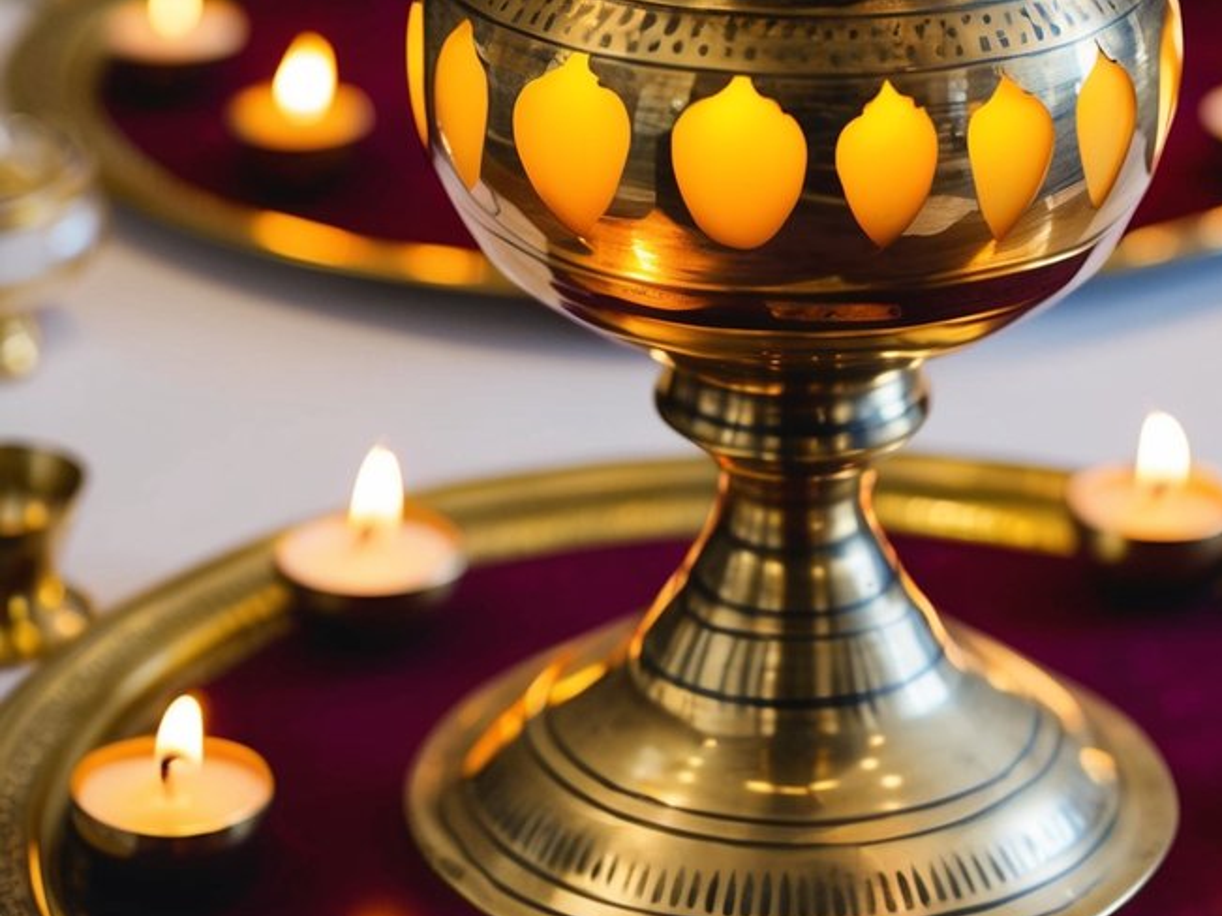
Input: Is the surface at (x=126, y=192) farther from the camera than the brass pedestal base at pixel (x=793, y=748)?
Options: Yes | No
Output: Yes
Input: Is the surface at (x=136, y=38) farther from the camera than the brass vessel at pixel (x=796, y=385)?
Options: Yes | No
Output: Yes
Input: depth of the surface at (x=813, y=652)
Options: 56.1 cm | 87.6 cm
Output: 87.6 cm
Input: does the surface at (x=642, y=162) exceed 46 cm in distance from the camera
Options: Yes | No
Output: Yes
